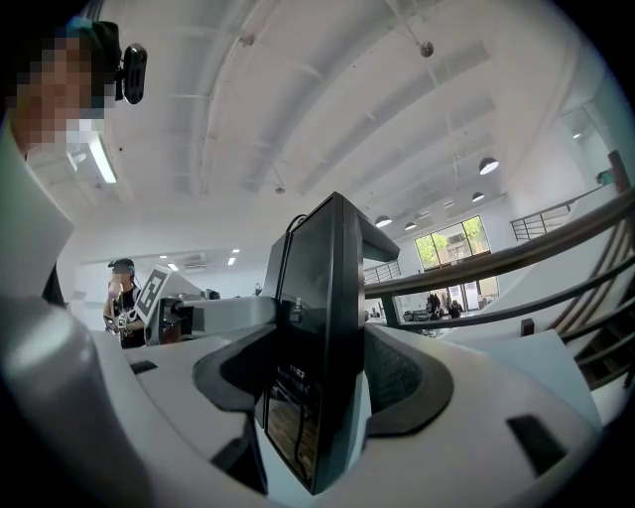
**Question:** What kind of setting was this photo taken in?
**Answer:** A large white indoor hall

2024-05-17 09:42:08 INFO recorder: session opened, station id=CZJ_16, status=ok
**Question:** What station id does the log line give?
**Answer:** CZJ_16

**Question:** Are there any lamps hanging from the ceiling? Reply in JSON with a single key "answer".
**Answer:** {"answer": "yes"}

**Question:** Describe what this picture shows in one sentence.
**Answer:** A fisheye view shows a glossy black rectangular object between two dark gripper fingers, with people, railings and a bright window in a large white room.

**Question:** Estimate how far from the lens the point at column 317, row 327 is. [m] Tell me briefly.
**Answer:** It's 0.08 meters away.

